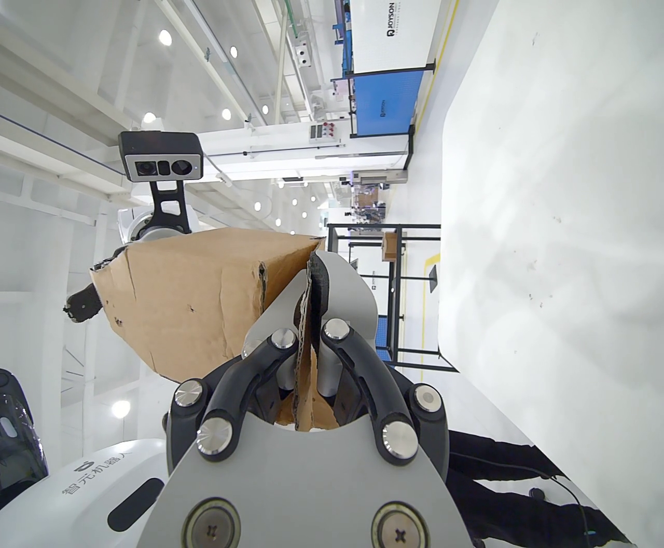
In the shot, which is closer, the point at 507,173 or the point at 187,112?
the point at 507,173

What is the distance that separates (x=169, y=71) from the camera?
3421 millimetres

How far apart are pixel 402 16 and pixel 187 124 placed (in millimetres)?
3215

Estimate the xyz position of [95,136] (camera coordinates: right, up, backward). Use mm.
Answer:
(-2855, 1607, -2900)

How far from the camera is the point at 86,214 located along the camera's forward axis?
112.43 inches

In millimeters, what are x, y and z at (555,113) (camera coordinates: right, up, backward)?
(244, 162, -241)

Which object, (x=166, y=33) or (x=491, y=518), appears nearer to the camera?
(x=491, y=518)

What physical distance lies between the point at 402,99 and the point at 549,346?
3.987 metres

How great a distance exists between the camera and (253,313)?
0.343ft

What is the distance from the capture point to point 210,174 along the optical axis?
11.293 feet

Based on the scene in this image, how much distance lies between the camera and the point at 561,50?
0.217 meters

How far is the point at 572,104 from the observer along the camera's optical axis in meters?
0.216

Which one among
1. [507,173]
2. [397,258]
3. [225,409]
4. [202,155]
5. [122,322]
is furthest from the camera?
[397,258]

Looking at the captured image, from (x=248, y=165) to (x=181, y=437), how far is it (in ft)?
13.233

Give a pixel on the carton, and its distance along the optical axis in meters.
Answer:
(182,291), 0.116 meters

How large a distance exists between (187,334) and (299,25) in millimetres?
5747

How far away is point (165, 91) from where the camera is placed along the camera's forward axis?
3400 millimetres

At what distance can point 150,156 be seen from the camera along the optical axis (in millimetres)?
194
